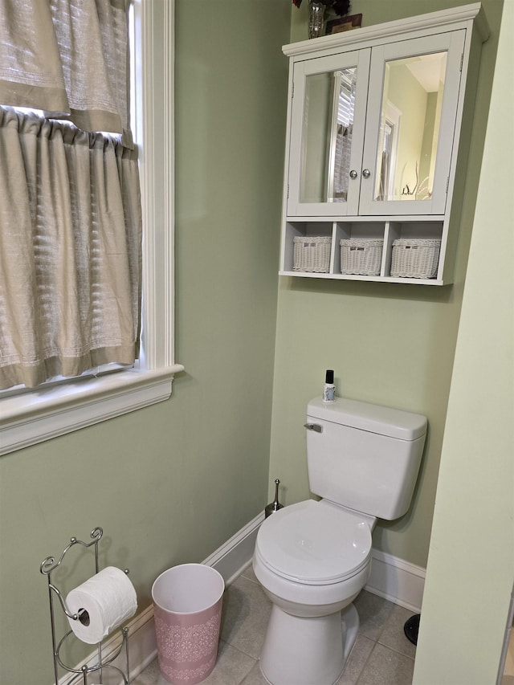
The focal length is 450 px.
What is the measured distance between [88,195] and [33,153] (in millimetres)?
156

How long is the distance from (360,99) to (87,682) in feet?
6.68

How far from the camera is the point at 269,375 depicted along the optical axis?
2061 mm

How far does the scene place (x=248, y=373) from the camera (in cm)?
191

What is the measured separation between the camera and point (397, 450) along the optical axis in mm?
1613

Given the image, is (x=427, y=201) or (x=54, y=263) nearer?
(x=54, y=263)

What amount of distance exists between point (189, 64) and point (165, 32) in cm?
13

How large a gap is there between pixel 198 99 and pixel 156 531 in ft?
4.74

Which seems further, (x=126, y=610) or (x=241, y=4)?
(x=241, y=4)

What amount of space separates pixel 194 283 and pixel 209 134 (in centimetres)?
51

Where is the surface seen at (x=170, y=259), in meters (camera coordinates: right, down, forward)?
(-0.27, -0.26, 1.42)

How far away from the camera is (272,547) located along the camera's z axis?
1441 millimetres

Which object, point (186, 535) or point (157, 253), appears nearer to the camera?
point (157, 253)

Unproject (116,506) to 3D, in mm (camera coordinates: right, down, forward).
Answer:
(-430, 503, 1371)

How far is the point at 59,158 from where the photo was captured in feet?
3.56

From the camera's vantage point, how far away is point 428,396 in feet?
5.59

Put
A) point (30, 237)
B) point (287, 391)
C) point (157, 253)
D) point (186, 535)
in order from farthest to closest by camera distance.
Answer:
point (287, 391) → point (186, 535) → point (157, 253) → point (30, 237)

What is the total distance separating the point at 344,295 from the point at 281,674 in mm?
1370

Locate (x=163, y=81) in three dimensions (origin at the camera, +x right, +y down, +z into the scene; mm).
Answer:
(-272, -760, 1301)

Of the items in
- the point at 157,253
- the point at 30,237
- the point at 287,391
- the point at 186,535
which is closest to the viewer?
the point at 30,237

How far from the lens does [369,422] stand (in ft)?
5.41

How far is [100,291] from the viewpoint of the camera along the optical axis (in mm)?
1242

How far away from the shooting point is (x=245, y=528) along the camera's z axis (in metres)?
2.02
